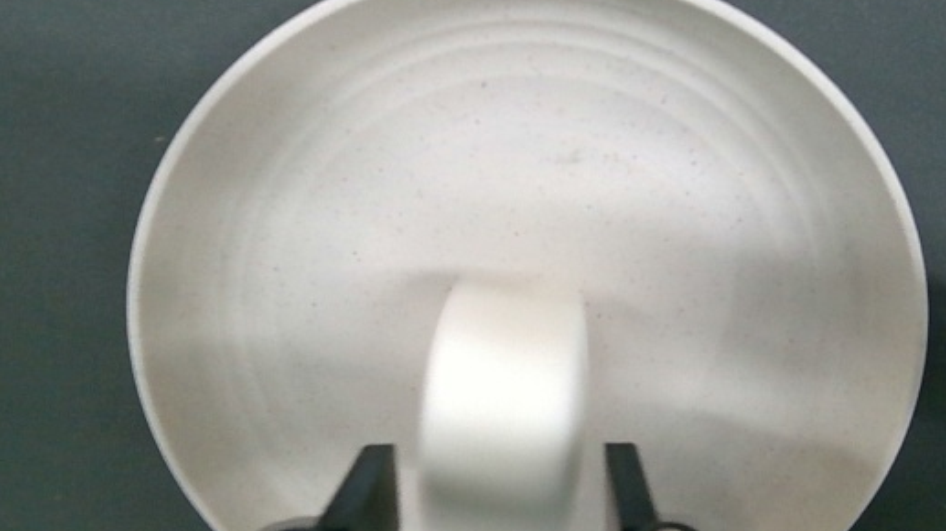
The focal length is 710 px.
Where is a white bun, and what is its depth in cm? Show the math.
Location: (505, 385)
Edges: (492, 509), (515, 291)
Size in pixels = sqrt((515 - 492)^2 + (509 - 291)^2) = 219 px
Actual size: about 5.2 cm
Distance from the camera = focal length * actual size / size in pixels = 710 * 5.2 / 219 = 16.9 cm
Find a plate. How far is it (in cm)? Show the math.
Location: (687, 202)
Edges: (168, 463), (871, 135)
Size in pixels = sqrt((871 - 168)^2 + (463 - 135)^2) = 776 px
Actual size: about 18.9 cm
Distance from the camera = focal length * actual size / size in pixels = 710 * 18.9 / 776 = 17.3 cm
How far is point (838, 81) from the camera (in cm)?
17.6
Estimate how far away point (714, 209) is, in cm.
18.0
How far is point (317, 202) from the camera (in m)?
0.179
